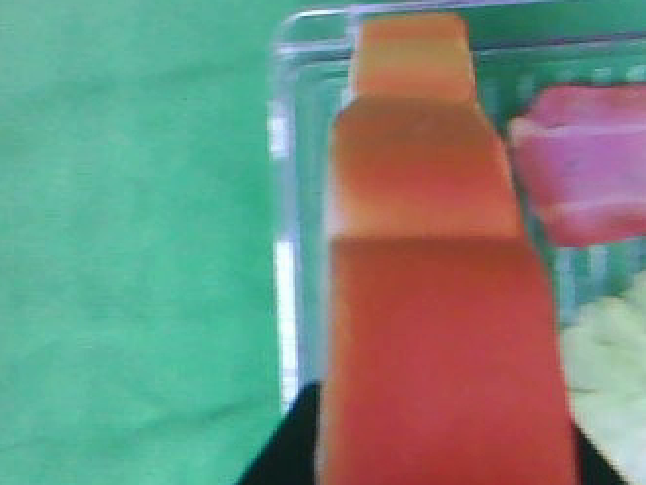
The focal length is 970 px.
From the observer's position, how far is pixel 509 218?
8.8 cm

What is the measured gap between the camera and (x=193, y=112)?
0.947 feet

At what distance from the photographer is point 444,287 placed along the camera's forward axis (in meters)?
0.080

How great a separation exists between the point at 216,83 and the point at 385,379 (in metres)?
0.222

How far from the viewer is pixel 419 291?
0.079 metres

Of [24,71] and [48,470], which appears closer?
[24,71]

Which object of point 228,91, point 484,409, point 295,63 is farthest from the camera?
point 228,91

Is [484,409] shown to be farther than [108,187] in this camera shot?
No

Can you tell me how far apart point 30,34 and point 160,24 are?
3.6 cm

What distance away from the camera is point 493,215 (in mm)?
88

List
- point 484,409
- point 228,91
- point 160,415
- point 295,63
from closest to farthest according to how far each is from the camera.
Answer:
point 484,409 < point 295,63 < point 228,91 < point 160,415

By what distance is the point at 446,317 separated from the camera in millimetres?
78

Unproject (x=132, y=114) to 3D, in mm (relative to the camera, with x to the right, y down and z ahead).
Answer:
(-55, -38, 289)

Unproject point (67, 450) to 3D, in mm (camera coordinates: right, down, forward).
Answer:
(-77, 63, 312)

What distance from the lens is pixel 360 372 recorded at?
76 millimetres

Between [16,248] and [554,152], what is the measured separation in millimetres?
162

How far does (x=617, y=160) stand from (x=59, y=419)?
187 mm

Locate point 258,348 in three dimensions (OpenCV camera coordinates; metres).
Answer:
(-0.020, 0.033, 0.304)

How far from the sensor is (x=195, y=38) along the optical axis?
0.284 meters

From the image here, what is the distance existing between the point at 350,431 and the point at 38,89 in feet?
0.780

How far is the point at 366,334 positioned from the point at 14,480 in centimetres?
26.4

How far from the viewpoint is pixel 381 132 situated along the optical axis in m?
0.101

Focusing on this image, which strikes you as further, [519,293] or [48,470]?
[48,470]
